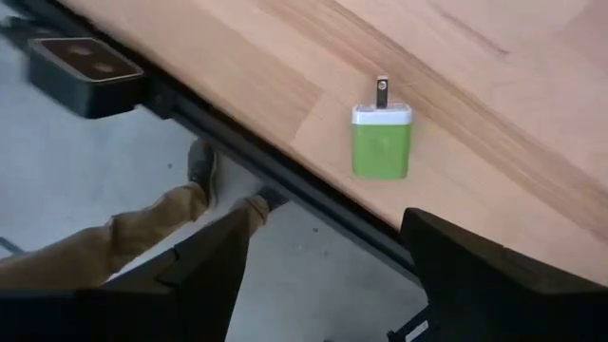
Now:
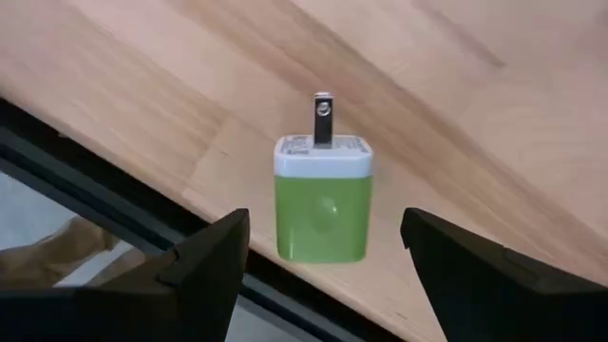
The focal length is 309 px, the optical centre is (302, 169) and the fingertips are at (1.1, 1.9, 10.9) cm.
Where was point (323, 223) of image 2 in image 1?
[379, 152]
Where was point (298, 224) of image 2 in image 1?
[364, 152]
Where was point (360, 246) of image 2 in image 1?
[404, 169]
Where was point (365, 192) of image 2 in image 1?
[407, 133]
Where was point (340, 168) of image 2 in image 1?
[392, 119]
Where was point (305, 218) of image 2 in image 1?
[368, 149]
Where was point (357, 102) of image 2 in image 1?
[404, 82]
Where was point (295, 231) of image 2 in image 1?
[362, 156]
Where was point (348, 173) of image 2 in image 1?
[397, 122]
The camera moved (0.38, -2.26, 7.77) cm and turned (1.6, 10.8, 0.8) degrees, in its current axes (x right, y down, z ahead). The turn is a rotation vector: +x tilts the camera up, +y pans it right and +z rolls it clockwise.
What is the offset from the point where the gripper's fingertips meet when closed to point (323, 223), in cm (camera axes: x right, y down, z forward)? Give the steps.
In image 1: (379, 152)
Lens distortion: small
With the camera's turn undone = (379, 152) rotated by (-1.6, -10.8, -0.8) degrees = (319, 160)
Parallax in y = 160 - 223 = -63 px
Pixels from centre = 160 - 169 = -9 px
Depth = (focal length · move down - pixels from centre · move ahead) / parallax = (309 · (-2.26) - (-9) · 7.77) / (-63) = (-698.34 - (-69.93)) / (-63) = -628.41 / (-63) = 10.0 cm
Right of the camera = (x - centre x) · depth / focal length = (323 - 302) · 10.0 / 309 = 0.7 cm
Down from the camera = (y - centre y) · depth / focal length = (223 - 169) · 10.0 / 309 = 1.7 cm
From the fingertips = (right, down, depth) - fingertips = (0.7, 1.7, 10.0) - (1.1, 1.9, 10.9) = (-0.4, -0.2, -0.9) cm
Between the fingers? yes
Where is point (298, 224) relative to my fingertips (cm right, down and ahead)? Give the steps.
In image 1: (364, 152)
Lens distortion: small
With the camera's turn undone = (364, 152) rotated by (-1.6, -10.8, -0.8) degrees = (305, 160)
Parallax in y = 160 - 224 = -64 px
Pixels from centre = 160 - 169 = -9 px
Depth = (focal length · move down - pixels from centre · move ahead) / parallax = (309 · (-2.26) - (-9) · 7.77) / (-64) = (-698.34 - (-69.93)) / (-64) = -628.41 / (-64) = 9.8 cm
Right of the camera = (x - centre x) · depth / focal length = (298 - 302) · 9.8 / 309 = -0.1 cm
Down from the camera = (y - centre y) · depth / focal length = (224 - 169) · 9.8 / 309 = 1.7 cm
From the fingertips = (right, down, depth) - fingertips = (-0.1, 1.7, 9.8) - (1.1, 1.9, 10.9) = (-1.2, -0.2, -1.1) cm
Between the fingers? yes
